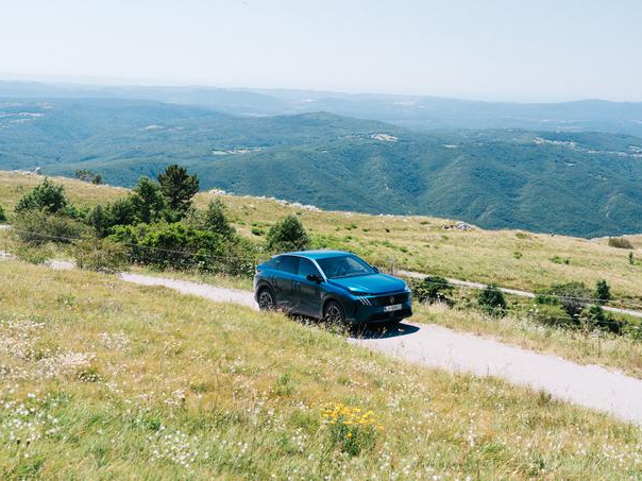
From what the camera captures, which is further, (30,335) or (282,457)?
(30,335)

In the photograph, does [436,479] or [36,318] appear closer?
[436,479]

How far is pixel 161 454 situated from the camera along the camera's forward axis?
13.6 feet

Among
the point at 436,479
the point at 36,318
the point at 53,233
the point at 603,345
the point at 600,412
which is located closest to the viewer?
the point at 436,479

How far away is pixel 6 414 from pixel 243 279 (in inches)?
644

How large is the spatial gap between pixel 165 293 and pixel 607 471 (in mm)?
12814

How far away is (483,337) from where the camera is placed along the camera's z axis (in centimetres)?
1330

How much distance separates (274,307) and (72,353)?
24.8 ft

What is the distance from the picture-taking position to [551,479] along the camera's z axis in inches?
183

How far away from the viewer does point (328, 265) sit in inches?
549

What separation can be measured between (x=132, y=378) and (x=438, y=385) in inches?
180

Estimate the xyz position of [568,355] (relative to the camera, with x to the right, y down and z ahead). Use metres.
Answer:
(5.41, 2.51, 11.51)

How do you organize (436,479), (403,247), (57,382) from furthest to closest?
(403,247), (57,382), (436,479)

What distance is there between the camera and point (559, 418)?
23.1 feet

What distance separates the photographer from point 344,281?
13.2 meters

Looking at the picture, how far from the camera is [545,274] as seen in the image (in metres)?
55.1

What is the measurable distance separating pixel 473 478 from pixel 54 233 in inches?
1136

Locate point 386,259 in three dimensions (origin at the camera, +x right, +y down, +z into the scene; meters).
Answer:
(6.42, 1.89, 51.67)

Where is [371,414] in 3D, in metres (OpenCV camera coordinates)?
(0.58, 2.01, 6.08)

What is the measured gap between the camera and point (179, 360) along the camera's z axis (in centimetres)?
805

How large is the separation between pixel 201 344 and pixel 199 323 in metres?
2.11

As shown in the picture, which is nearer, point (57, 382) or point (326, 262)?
point (57, 382)

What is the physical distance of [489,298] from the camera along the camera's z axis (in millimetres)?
30807
